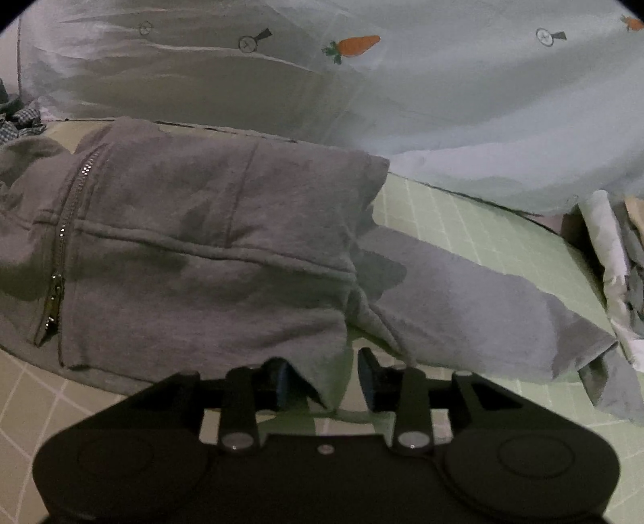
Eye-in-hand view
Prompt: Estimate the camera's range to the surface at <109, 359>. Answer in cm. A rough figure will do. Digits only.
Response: 14

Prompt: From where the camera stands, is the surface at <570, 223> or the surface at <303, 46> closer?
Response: surface at <303, 46>

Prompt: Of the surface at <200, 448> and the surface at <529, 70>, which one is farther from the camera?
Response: surface at <529, 70>

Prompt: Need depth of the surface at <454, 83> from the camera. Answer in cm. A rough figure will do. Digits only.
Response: 33

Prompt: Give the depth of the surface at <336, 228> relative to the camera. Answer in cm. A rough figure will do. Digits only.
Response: 16

